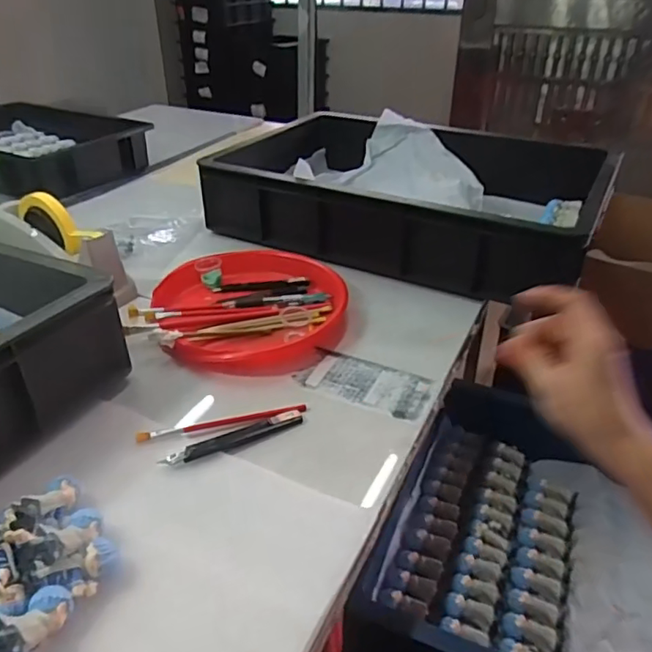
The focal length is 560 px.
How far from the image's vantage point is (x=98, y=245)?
0.72m

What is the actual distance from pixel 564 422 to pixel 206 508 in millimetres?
289

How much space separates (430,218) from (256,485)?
42.8cm

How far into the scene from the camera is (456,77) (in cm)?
256.0

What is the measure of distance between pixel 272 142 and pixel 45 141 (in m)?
0.68

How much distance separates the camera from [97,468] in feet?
1.62

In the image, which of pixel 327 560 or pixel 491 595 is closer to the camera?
pixel 327 560

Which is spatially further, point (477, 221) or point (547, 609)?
point (477, 221)

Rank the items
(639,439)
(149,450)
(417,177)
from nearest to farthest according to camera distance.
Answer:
(639,439) → (149,450) → (417,177)

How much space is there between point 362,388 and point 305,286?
22.3cm

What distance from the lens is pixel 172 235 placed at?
91.1cm

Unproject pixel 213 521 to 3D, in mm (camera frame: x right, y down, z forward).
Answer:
(-91, 159, 457)

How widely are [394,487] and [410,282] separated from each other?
0.37 m

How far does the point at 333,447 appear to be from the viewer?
53.6cm

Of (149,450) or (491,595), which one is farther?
(491,595)

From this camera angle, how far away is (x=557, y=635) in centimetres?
59.3

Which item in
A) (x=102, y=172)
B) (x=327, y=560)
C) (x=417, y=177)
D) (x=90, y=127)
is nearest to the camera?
(x=327, y=560)

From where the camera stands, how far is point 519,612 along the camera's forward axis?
0.64 meters

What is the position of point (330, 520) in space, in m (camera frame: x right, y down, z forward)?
(0.004, 0.156, 0.451)

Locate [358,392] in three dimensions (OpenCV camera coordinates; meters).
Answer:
(0.035, 0.071, 0.606)

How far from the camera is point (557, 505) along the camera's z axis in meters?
0.74

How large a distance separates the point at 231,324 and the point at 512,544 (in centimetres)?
44.7

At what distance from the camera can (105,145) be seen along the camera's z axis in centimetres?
116.4
